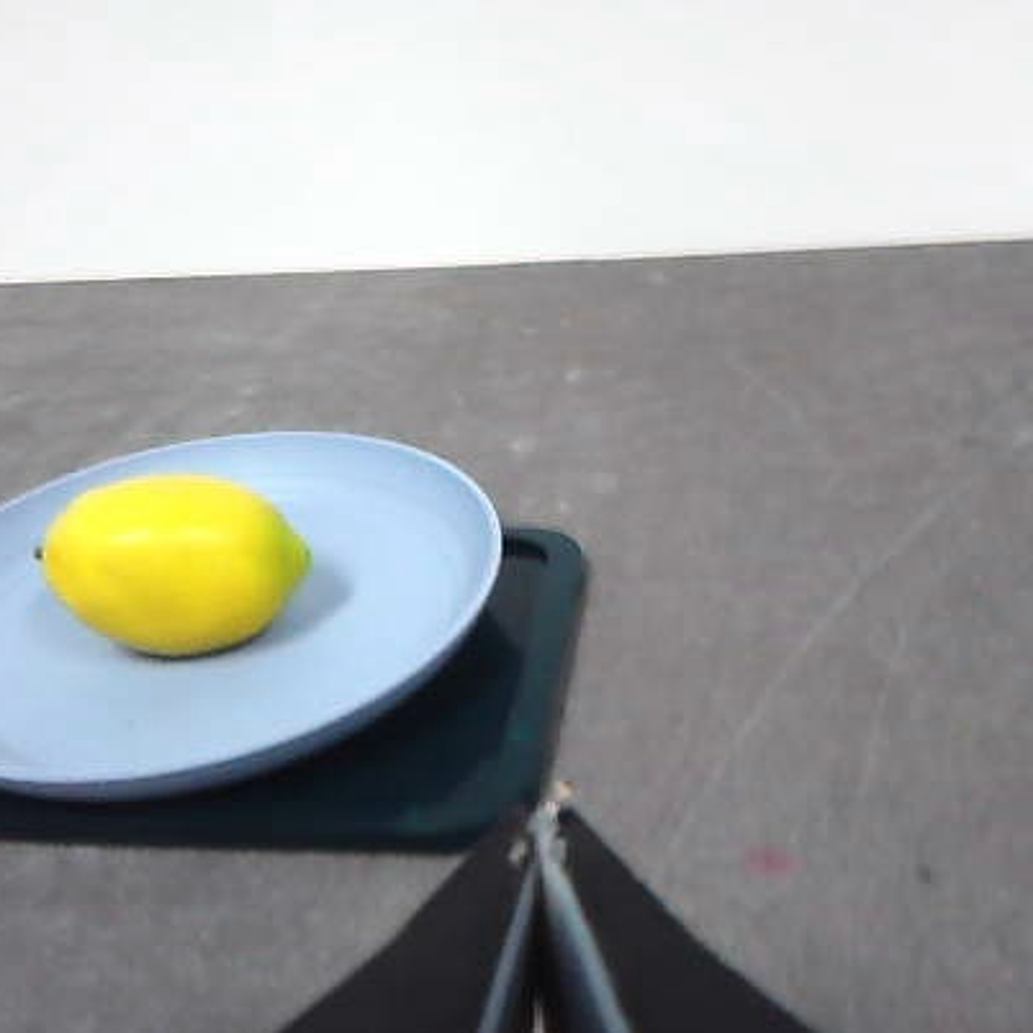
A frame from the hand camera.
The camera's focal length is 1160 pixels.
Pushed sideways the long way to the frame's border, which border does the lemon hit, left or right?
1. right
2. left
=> 1
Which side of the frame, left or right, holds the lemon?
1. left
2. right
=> 1
